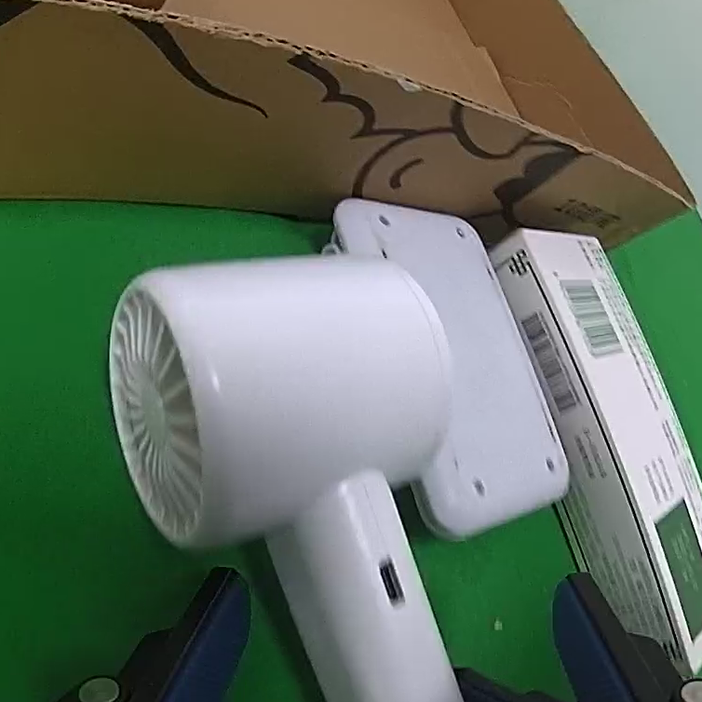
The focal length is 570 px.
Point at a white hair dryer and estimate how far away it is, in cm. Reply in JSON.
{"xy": [276, 392], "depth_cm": 9.8}
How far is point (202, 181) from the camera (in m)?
0.146
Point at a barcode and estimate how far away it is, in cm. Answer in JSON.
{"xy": [534, 330], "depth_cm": 21.1}
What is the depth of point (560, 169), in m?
0.190
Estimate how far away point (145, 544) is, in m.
0.119
